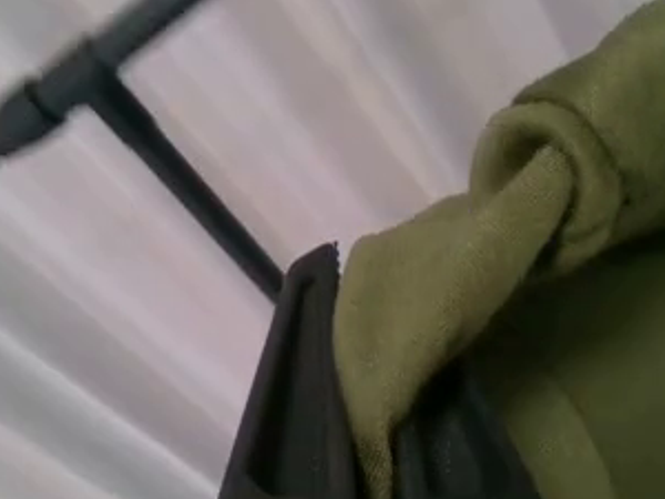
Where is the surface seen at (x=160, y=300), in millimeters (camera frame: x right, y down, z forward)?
(-307, 91, 1263)

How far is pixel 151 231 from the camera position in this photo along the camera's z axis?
1.180 m

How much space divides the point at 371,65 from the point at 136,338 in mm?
641

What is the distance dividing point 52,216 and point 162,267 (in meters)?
0.202

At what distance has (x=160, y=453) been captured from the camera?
57.15 inches

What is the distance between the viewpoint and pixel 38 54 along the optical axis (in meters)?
0.987

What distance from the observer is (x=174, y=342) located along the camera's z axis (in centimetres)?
131.9

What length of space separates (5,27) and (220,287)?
21.02 inches

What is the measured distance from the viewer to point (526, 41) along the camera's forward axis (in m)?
1.112

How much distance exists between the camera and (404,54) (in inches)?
42.94

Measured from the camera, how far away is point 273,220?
1.221 metres

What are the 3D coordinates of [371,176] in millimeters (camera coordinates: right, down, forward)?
(63, -120, 1200)

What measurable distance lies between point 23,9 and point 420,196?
2.203 ft

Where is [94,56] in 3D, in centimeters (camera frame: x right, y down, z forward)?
(-14.1, -11.4, 42.1)

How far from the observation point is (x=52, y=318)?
4.102 ft

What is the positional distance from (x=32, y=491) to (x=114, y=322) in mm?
485

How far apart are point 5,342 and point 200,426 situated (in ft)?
1.395

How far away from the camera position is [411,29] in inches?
42.23
